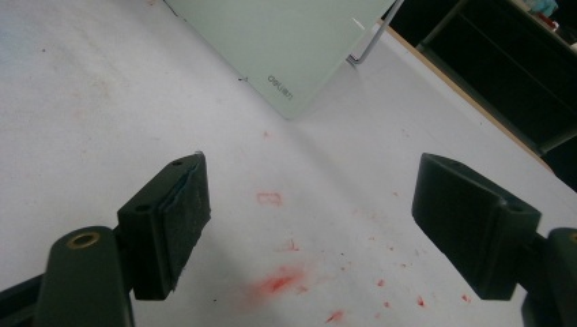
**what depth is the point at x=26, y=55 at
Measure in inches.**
5.7 inches.

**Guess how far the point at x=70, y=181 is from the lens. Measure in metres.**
0.120 metres.

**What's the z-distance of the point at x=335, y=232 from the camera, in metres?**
0.167 metres.

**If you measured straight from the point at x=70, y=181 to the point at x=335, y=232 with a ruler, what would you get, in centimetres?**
12.9 centimetres.

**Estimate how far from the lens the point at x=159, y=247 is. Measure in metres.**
0.064 metres.

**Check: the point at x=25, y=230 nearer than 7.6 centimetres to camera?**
No.

